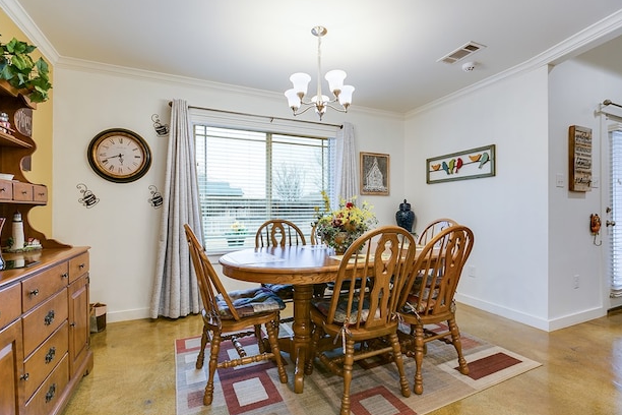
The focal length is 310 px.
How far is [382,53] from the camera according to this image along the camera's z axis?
2798 mm

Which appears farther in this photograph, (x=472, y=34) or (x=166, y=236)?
(x=166, y=236)

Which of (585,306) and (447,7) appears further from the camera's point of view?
(585,306)

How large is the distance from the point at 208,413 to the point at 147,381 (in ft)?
1.92

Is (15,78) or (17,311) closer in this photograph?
(17,311)

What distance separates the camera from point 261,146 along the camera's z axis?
3.82 meters

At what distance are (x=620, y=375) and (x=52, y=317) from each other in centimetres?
340

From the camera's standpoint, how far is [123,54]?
110 inches

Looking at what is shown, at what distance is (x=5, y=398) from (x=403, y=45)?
321cm

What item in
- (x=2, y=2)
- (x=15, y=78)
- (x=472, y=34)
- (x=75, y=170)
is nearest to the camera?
(x=15, y=78)

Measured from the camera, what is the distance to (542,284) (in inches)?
113

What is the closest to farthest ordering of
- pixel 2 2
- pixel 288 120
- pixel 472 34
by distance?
1. pixel 2 2
2. pixel 472 34
3. pixel 288 120

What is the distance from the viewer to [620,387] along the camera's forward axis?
6.34 ft

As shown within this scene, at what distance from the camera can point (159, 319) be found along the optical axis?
3125 millimetres

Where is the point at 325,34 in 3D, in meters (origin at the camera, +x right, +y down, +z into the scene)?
(0.11, -1.36, 2.45)

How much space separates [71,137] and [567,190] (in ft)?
15.4

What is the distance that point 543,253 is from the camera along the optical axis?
2871 mm

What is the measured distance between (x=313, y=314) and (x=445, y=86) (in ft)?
9.92

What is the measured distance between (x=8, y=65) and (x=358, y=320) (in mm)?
2239

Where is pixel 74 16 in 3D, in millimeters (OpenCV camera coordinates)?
(-1709, -1377, 2266)

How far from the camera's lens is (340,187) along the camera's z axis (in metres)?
4.03

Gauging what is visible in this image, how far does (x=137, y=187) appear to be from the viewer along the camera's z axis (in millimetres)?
3156

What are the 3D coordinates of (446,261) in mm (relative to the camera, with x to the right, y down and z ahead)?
(821, 329, 1894)
